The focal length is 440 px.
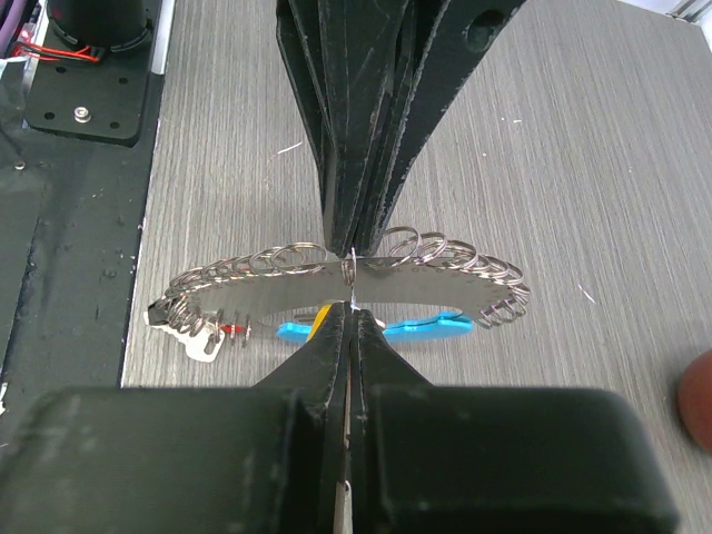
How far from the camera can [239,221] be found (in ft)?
1.05

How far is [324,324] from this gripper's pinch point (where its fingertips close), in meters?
0.03

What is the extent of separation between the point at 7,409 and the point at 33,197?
0.431 feet

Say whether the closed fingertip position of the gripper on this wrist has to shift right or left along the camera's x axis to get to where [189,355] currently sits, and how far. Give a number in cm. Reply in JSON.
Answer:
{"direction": "left", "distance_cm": 10.4}

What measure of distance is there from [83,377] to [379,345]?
23.1 centimetres

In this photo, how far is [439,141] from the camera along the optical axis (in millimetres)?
404

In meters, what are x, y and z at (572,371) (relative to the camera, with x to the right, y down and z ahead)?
(0.180, 0.087, 0.362)

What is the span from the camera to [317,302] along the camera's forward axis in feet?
0.62

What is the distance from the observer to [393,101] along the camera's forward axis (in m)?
0.11

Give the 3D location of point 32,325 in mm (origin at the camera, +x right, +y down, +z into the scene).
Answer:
(-194, 35, 257)

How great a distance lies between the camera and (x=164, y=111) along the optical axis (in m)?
0.33

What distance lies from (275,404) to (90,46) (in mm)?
377

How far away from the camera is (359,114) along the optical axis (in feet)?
0.35

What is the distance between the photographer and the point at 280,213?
0.33 m

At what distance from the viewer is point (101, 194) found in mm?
295

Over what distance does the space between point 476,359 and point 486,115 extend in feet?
0.81

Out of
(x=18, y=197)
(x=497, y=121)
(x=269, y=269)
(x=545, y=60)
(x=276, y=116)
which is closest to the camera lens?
(x=269, y=269)

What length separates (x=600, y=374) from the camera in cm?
36.9

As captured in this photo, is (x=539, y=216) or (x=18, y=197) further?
(x=539, y=216)

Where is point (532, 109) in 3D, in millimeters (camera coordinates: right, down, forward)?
(185, -166, 459)

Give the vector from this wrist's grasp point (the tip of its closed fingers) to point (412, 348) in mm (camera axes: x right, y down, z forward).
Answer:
(43, 43, 176)

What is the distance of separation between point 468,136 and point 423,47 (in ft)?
1.13

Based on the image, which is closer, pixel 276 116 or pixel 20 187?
pixel 20 187

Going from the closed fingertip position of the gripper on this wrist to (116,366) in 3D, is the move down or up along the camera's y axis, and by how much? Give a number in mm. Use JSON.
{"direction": "down", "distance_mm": 43}

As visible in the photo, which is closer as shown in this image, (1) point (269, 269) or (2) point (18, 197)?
(1) point (269, 269)

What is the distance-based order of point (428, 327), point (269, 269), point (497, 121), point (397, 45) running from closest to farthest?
1. point (397, 45)
2. point (269, 269)
3. point (428, 327)
4. point (497, 121)

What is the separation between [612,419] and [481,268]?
140mm
